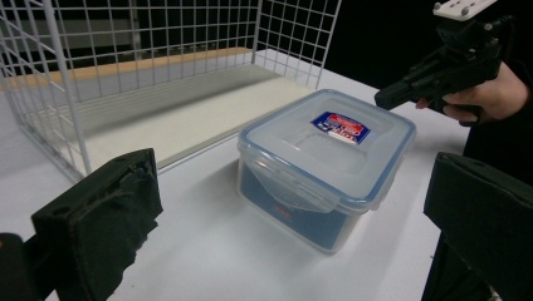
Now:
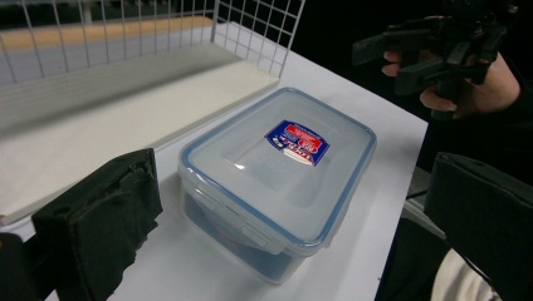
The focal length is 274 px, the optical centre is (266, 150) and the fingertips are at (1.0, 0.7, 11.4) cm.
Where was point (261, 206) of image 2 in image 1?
[313, 171]
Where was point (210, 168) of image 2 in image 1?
[266, 143]
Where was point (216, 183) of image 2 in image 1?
[272, 154]
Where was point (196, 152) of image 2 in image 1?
[253, 132]
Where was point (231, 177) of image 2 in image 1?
[285, 150]
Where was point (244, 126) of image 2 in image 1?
[291, 115]
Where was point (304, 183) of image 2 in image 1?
[351, 157]
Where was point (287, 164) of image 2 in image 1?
[333, 143]
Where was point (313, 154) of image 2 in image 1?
[356, 136]
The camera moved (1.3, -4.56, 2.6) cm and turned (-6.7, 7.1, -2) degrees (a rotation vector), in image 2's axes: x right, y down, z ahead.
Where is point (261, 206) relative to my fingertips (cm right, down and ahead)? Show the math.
Same point in image 1: (313, 171)
Lens distortion: small
With the camera's turn undone = (313, 171) rotated by (6.7, -7.1, 2) degrees = (278, 140)
Parallax in y = 140 − 206 = -66 px
Pixels from centre = 140 − 150 = -10 px
Depth = (focal length × move down − pixels from centre × move ahead) ÷ parallax = (274 × (-4.56) − (-10) × 2.6) ÷ (-66) = (-1249.44 − (-26)) ÷ (-66) = -1223.44 ÷ (-66) = 18.5 cm
Right of the camera = (x − centre x) × depth ÷ focal length = (261 − 266) × 18.5 ÷ 274 = -0.3 cm
Down from the camera = (y − centre y) × depth ÷ focal length = (206 − 150) × 18.5 ÷ 274 = 3.8 cm
From the fingertips = (right, down, depth) − fingertips = (-0.3, 3.8, 18.5) − (1.0, 0.7, 11.4) = (-1.3, 3.1, 7.1) cm
Would closing now pinch that exact spot? no
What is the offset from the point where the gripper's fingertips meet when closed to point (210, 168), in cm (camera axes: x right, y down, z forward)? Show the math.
Same point in image 1: (266, 143)
Lens distortion: small
With the camera's turn undone = (266, 143) rotated by (6.7, -7.1, 2) degrees = (232, 110)
Parallax in y = 110 − 168 = -58 px
Pixels from centre = 110 − 150 = -40 px
Depth = (focal length × move down − pixels from centre × move ahead) ÷ parallax = (274 × (-4.56) − (-40) × 2.6) ÷ (-58) = (-1249.44 − (-104)) ÷ (-58) = -1145.44 ÷ (-58) = 19.7 cm
Right of the camera = (x − centre x) × depth ÷ focal length = (210 − 266) × 19.7 ÷ 274 = -4.0 cm
Down from the camera = (y − centre y) × depth ÷ focal length = (168 − 150) × 19.7 ÷ 274 = 1.3 cm
From the fingertips = (right, down, depth) − fingertips = (-4.0, 1.3, 19.7) − (1.0, 0.7, 11.4) = (-5.0, 0.6, 8.3) cm
Would closing now pinch that exact spot? no
